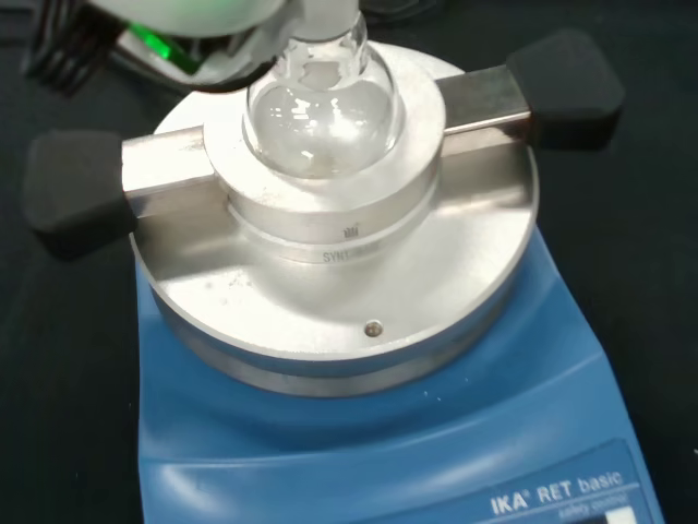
Operator: What is the depth value of pixel column 544, row 273?
Robot: 24.9 centimetres
Operator: What's the depth of pixel column 612, row 118 in this frame?
Robot: 21.2 centimetres
Operator: Give the 3D distance separating pixel column 544, row 273 and pixel column 612, row 118.
Robot: 6.2 centimetres
